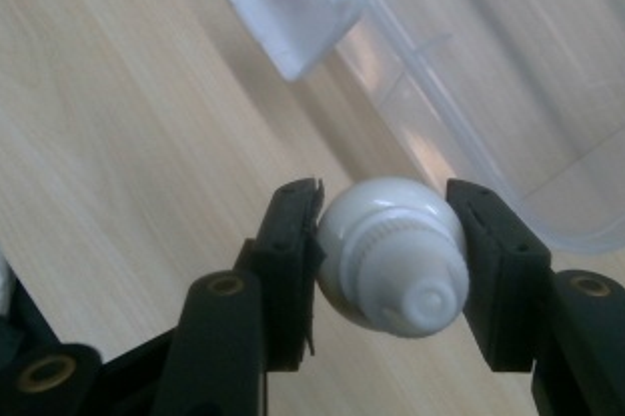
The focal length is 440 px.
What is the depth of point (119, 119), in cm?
24.0
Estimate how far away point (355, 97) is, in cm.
25.1
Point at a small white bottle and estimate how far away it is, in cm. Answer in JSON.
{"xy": [391, 279], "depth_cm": 7.1}
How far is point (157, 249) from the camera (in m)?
0.24
